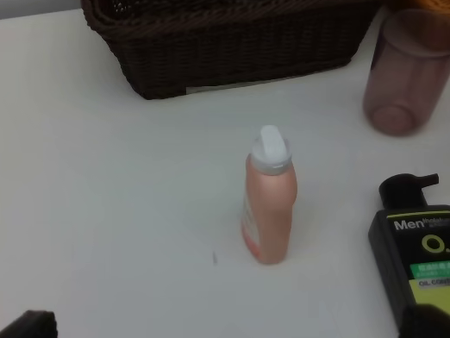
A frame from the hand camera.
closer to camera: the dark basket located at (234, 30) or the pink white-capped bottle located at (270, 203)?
the pink white-capped bottle

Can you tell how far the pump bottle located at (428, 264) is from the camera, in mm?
371 millimetres

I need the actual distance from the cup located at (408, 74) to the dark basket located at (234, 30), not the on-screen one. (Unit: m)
0.155 metres

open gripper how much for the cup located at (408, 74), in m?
0.063 metres

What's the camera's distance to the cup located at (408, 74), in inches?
17.1 inches

